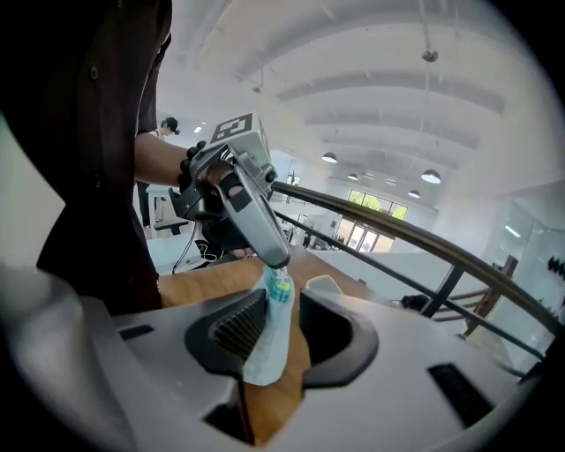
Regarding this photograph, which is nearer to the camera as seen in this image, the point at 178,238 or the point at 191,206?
the point at 191,206

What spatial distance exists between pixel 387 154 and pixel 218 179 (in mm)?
6044

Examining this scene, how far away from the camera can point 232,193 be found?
0.121 metres

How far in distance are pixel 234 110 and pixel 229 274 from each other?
4420 millimetres

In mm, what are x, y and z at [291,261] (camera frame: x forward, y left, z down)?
(530, -38, 163)

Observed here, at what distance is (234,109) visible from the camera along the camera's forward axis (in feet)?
9.780

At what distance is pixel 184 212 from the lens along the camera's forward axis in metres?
0.141

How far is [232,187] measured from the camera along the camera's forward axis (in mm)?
123

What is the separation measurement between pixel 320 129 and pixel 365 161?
264.1cm

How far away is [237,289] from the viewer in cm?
32.9

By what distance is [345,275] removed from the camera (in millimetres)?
507

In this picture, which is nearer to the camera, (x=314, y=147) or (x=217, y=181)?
(x=217, y=181)

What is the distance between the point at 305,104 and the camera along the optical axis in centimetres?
324.9

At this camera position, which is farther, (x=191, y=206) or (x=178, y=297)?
(x=178, y=297)

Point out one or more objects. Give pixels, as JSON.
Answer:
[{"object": "pouch", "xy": [269, 340]}]

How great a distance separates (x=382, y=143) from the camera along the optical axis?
3.478m

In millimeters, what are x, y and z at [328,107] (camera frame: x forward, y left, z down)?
(3078, -1373, -3408)

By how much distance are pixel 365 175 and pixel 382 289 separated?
5.405 m
